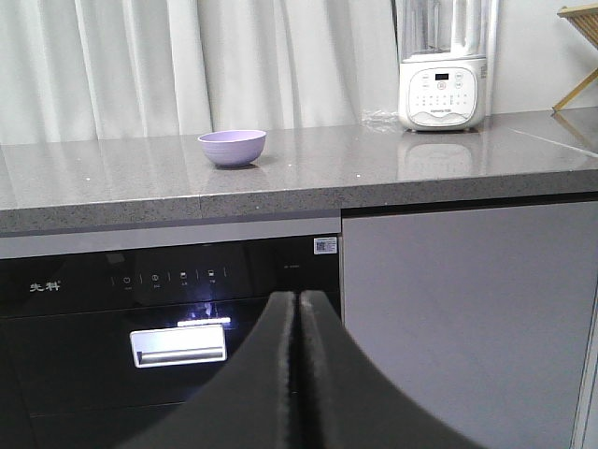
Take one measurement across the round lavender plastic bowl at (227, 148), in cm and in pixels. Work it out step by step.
Real span ≈ 11.2 cm
Edge pixels: (203, 148), (263, 148)
Apparent span = 263 - 203 = 60 px
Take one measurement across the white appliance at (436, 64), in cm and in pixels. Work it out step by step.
Real span ≈ 19.2 cm
Edge pixels: (400, 63), (486, 66)
Apparent span = √((486 - 400)² + (66 - 63)²) = 86 px
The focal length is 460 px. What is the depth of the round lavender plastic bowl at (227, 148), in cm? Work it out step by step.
Distance from the camera = focal length · real span / apparent span = 460 · 11.2 / 60 = 85.9 cm
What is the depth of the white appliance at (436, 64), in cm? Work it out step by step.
Distance from the camera = focal length · real span / apparent span = 460 · 19.2 / 86 = 102.7 cm
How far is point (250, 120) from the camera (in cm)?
134.2
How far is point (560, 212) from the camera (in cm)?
78.4
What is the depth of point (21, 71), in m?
1.281
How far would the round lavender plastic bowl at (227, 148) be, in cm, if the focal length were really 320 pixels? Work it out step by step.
Distance from the camera = focal length · real span / apparent span = 320 · 11.2 / 60 = 59.7 cm
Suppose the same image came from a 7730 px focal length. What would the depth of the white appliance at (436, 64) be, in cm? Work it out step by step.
Distance from the camera = focal length · real span / apparent span = 7730 · 19.2 / 86 = 1725.8 cm
